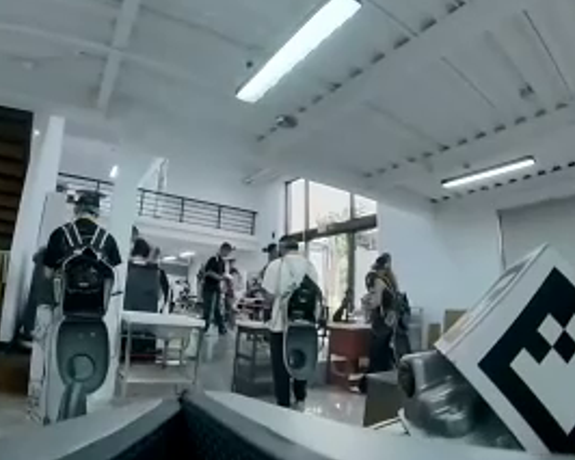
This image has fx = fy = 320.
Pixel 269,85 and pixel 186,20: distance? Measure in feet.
roughly 2.5 feet

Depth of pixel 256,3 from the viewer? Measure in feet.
roughly 6.3 feet

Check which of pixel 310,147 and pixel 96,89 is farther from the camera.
pixel 310,147

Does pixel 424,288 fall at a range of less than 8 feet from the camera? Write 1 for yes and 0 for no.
0

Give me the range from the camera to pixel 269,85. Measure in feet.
roughly 7.5 feet

